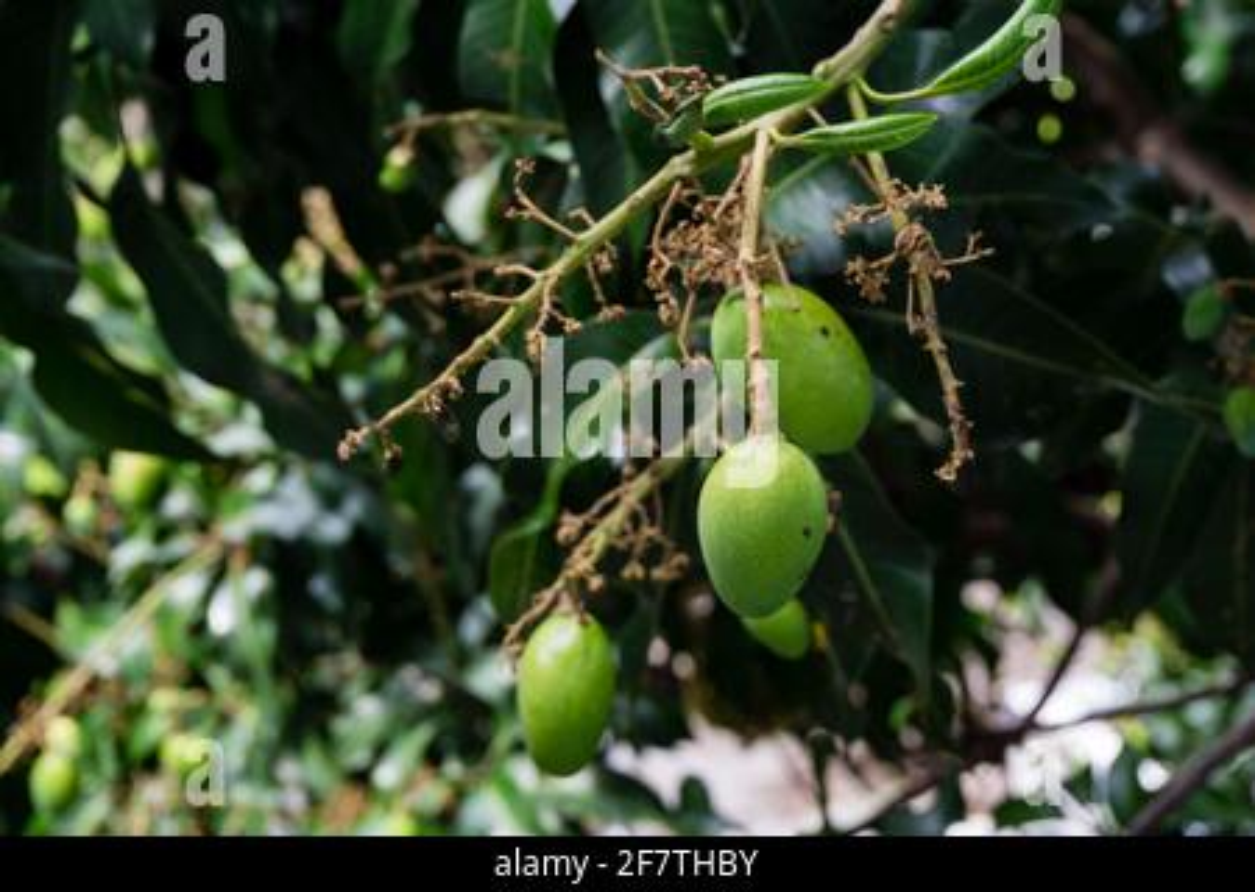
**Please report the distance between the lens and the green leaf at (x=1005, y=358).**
Around 1202 mm

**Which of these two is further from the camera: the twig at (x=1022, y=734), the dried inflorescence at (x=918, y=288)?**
The twig

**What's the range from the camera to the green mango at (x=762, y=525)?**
Around 890 mm

